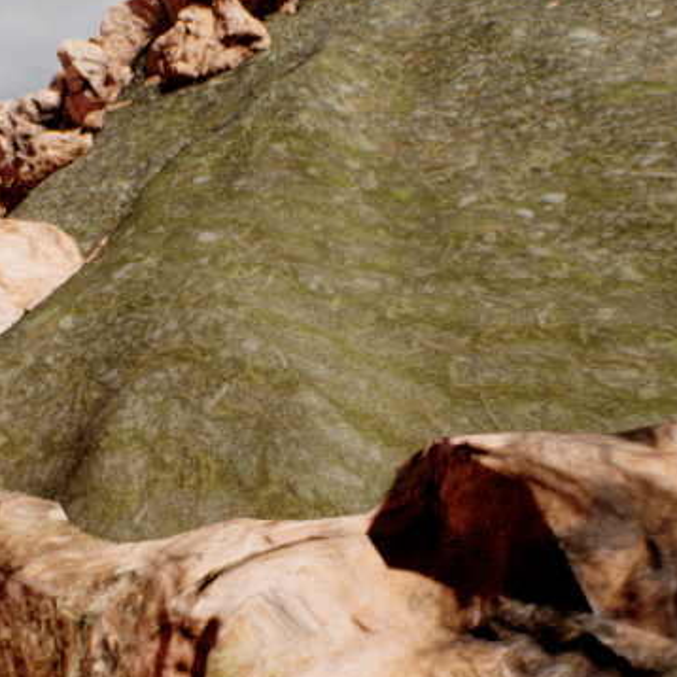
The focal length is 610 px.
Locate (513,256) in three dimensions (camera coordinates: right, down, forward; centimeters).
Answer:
(632, -298, 2447)

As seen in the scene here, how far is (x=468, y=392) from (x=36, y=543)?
12.2m

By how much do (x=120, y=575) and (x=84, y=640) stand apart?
55.1 inches

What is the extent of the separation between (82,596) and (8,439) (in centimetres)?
950

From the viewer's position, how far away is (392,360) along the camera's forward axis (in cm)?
1930

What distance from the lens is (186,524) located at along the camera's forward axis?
13.9m

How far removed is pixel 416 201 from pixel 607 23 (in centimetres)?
2189

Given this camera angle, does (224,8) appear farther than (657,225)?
Yes

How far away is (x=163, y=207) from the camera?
3043cm

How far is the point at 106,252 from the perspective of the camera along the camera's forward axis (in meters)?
29.3

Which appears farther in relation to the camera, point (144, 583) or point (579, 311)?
point (579, 311)

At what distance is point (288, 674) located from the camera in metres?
9.37

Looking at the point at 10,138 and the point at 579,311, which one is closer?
the point at 579,311

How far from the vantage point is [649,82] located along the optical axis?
3366cm

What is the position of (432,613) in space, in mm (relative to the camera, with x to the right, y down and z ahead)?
(1609, 4925, 10856)

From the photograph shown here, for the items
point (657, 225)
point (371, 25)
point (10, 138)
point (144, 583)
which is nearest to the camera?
point (144, 583)

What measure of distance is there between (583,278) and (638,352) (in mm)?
4635

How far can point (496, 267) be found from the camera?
78.8 ft

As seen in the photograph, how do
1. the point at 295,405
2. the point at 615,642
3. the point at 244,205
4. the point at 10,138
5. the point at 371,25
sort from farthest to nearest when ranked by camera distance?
the point at 10,138, the point at 371,25, the point at 244,205, the point at 295,405, the point at 615,642

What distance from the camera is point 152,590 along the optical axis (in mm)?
11394

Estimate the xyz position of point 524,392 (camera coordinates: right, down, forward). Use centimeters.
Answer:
(496, 156, 1766)

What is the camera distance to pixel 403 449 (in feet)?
52.1

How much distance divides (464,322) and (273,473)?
31.2 ft
